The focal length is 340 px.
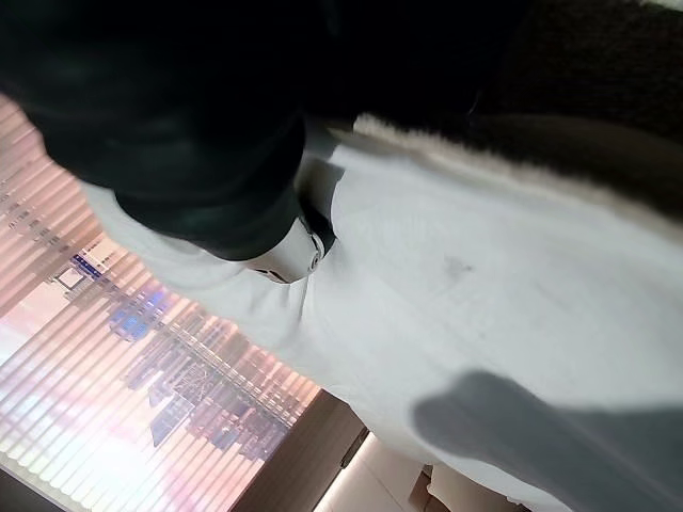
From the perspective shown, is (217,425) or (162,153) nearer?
(162,153)

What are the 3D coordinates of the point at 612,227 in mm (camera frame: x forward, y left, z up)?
(74, -62, 9)

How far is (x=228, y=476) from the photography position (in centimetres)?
92.6

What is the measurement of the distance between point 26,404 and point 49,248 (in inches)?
14.42

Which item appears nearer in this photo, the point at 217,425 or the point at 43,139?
the point at 43,139

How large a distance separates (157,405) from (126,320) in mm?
235

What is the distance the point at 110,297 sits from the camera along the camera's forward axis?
2.736ft

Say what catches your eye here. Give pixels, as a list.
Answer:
- slatted window blind (96,373)

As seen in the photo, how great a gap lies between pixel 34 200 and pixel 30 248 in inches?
4.42

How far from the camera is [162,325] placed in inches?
34.51

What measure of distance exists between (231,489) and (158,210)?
42.64 inches

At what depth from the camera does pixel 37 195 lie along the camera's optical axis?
77.7 cm

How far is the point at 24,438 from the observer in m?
0.759

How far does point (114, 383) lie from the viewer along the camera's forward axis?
2.733 ft

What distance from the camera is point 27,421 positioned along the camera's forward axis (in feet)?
2.504

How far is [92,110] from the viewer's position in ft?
0.185

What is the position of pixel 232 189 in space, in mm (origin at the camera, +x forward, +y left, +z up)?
(67, 19, 16)
